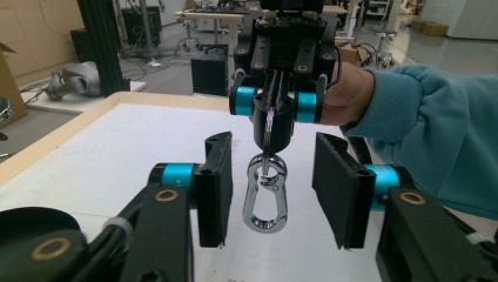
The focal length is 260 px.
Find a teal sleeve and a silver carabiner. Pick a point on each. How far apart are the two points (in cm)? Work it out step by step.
Teal sleeve: pixel (428, 126), depth ≈ 25.4 cm
Silver carabiner: pixel (271, 183), depth ≈ 12.3 cm
Difference across the image ≈ 17.2 cm
Depth difference = 25.4 − 12.3 = 13.1 cm
Total distance = √(difference across the image² + depth difference²) = √(17.2² + 13.1²) = 21.6 cm
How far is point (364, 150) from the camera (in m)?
0.37
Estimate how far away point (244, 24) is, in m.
0.18
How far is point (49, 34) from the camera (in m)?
2.55
